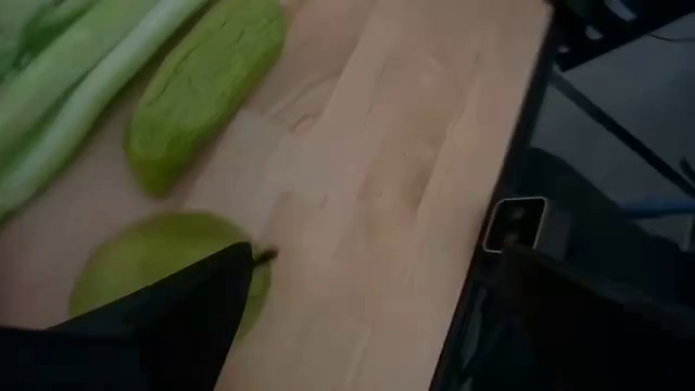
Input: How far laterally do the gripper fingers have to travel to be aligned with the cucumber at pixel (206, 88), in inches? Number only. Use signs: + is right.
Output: -3.3
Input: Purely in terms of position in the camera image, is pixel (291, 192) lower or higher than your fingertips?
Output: higher
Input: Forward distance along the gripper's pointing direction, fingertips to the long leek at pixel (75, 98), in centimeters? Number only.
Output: 7.6
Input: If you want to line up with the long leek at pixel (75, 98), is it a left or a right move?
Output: left
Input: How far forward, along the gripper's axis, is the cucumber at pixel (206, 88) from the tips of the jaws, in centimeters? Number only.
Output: 9.0
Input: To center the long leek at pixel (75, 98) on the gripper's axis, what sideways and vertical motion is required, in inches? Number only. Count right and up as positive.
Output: [-5.6, 1.7]
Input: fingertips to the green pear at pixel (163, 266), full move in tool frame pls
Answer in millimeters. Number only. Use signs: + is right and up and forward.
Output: [-111, -43, 68]
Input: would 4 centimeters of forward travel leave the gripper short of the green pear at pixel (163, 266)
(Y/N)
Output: Y
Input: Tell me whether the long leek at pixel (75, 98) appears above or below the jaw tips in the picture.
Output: above
